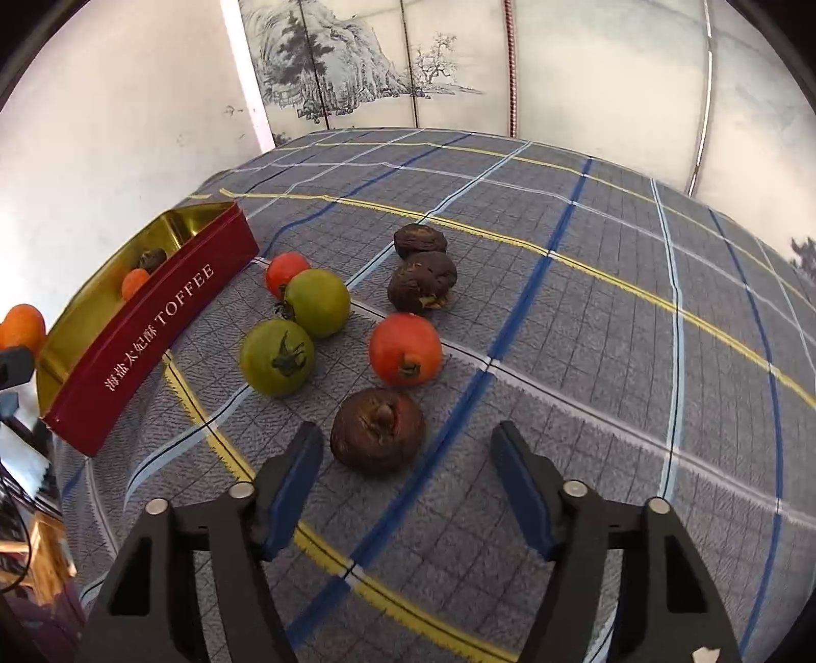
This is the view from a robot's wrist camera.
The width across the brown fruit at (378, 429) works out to 34 millimetres.
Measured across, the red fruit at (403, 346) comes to 31 millimetres.
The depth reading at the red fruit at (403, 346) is 128 millimetres.
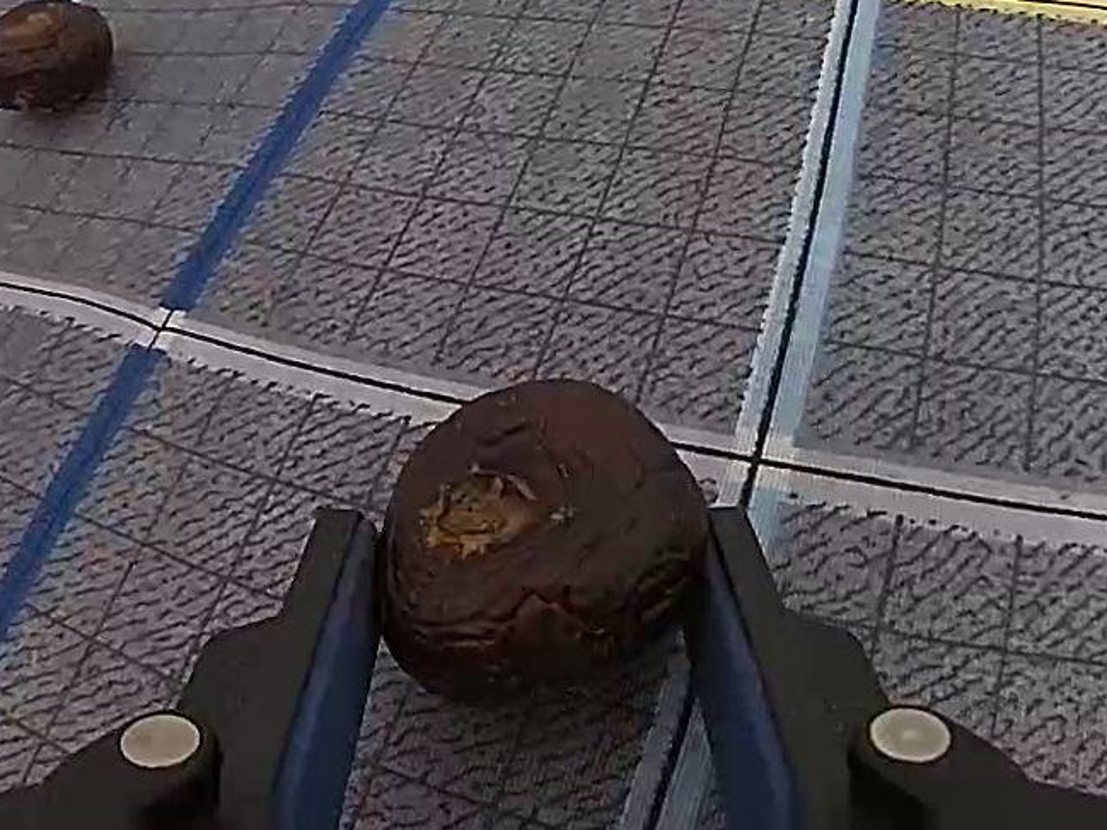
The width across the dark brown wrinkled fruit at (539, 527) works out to 34 millimetres.
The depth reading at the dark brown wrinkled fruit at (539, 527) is 106 millimetres.
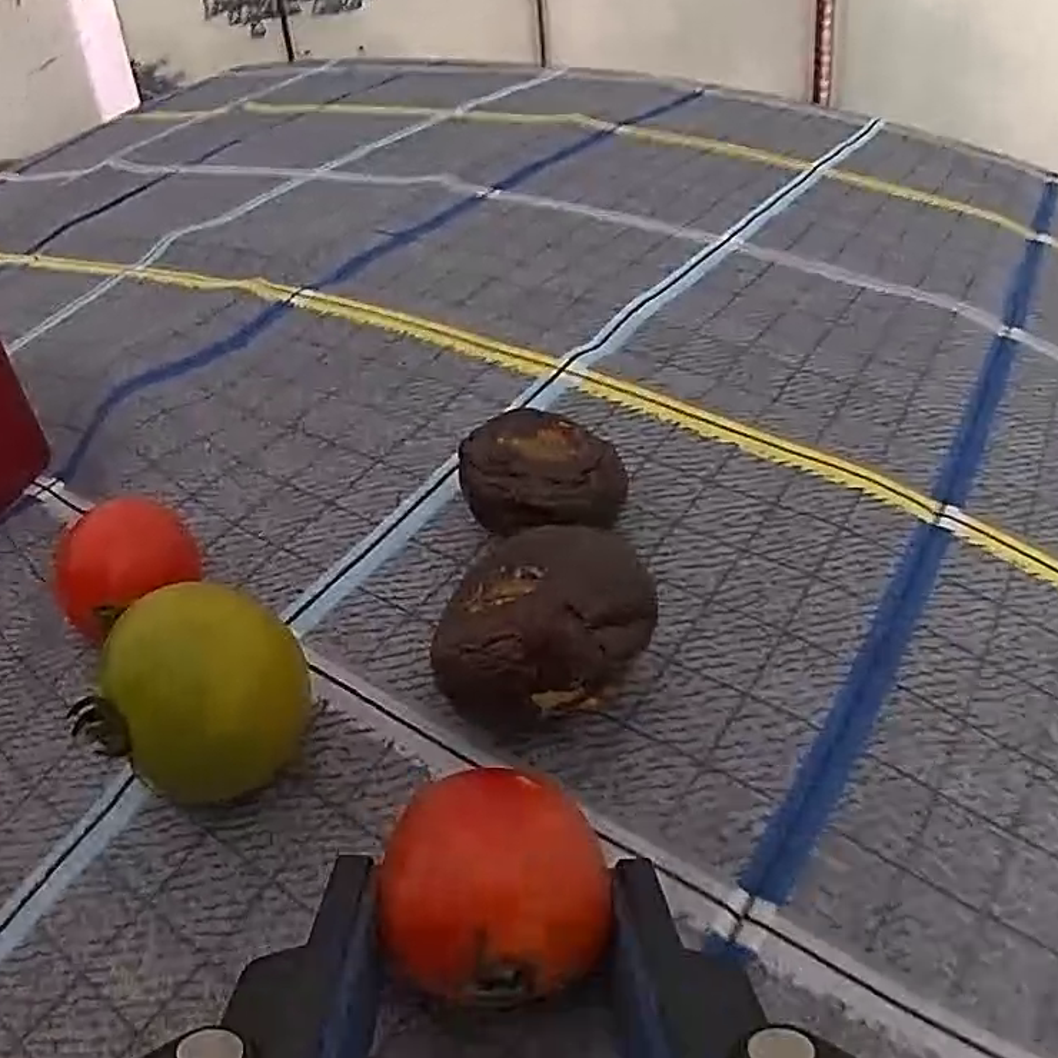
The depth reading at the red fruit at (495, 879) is 107 millimetres.
